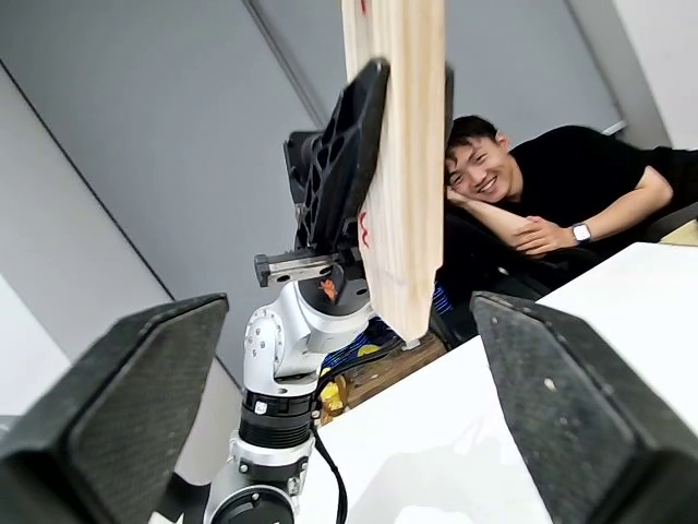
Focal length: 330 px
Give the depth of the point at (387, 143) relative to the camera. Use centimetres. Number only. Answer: 10.8
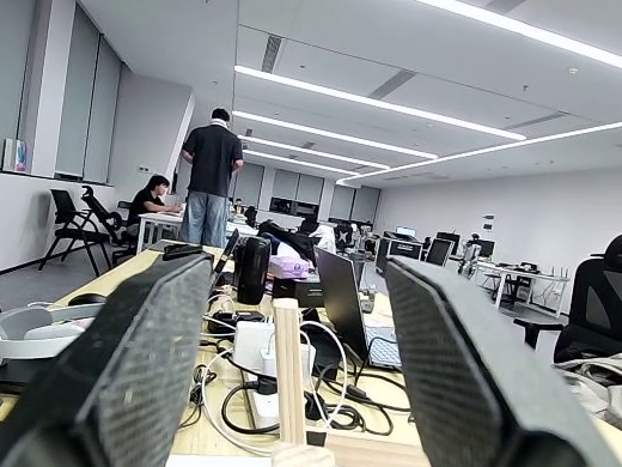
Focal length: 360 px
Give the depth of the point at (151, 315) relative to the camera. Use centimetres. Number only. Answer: 6.4
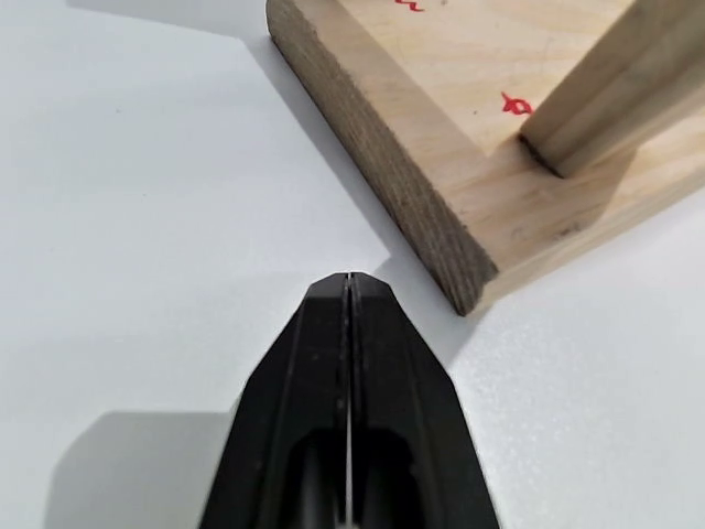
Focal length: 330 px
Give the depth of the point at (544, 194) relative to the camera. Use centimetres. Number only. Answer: 10.5
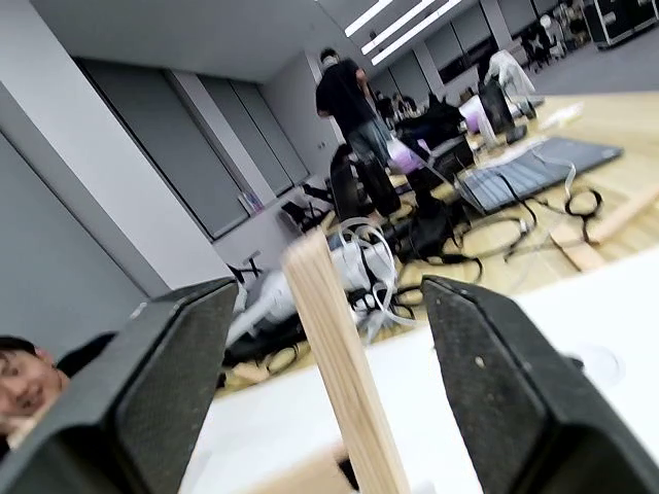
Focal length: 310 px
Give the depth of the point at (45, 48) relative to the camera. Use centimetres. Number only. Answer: 143.6
